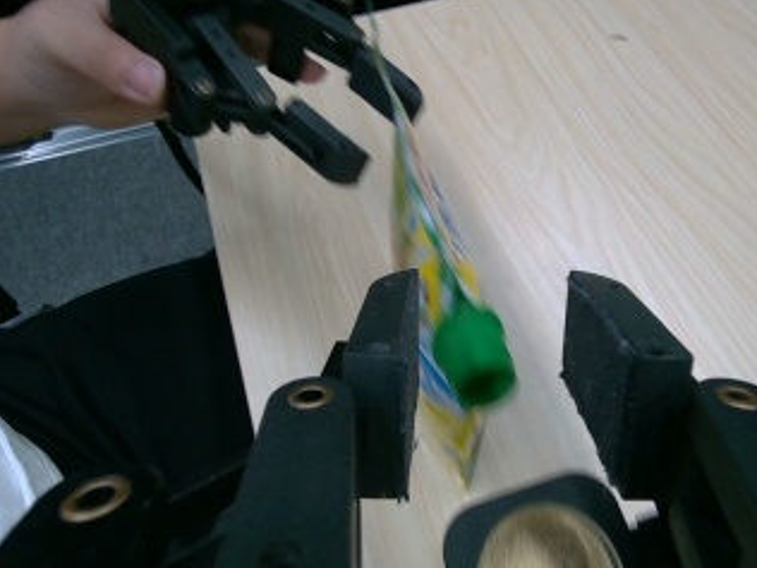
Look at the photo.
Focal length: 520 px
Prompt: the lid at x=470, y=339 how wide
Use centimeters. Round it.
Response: 2

